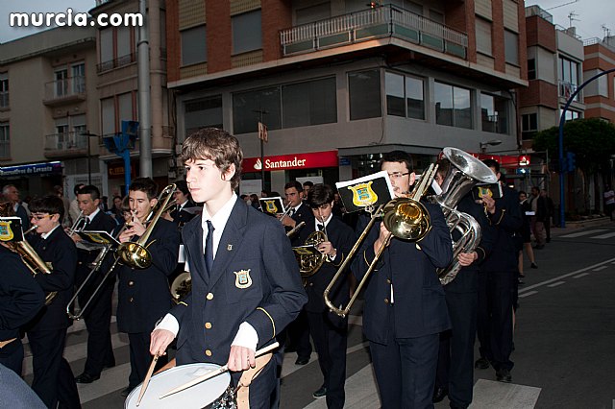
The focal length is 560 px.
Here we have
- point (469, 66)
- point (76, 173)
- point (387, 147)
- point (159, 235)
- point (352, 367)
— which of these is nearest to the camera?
point (159, 235)

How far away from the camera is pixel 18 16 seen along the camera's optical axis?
21.8m

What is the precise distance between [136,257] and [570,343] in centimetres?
533

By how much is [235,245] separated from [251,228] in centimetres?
12

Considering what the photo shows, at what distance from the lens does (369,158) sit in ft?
69.0

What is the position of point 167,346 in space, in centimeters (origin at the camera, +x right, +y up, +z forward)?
(-70, -71, 283)

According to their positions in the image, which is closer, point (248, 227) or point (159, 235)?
point (248, 227)

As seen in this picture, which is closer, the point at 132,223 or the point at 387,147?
the point at 132,223

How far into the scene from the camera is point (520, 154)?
84.3 feet

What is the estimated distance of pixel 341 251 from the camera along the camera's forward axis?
560cm

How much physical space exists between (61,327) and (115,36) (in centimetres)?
2580

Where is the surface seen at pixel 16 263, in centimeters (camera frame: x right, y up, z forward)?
(-187, -38, 362)

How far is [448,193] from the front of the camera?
470 centimetres

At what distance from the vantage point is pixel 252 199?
15852mm

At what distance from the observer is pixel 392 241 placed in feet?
12.7

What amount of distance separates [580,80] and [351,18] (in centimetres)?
2284

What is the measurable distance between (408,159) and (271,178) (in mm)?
19709

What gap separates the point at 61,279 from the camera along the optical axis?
444 centimetres

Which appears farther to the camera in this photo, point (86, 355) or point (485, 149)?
point (485, 149)

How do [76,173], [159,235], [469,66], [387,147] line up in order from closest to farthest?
[159,235] < [387,147] < [469,66] < [76,173]

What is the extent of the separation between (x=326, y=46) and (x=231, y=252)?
1921cm

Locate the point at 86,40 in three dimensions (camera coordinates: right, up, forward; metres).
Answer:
(-11.52, 8.52, 29.27)

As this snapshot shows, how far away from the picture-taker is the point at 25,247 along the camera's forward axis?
4.30 metres
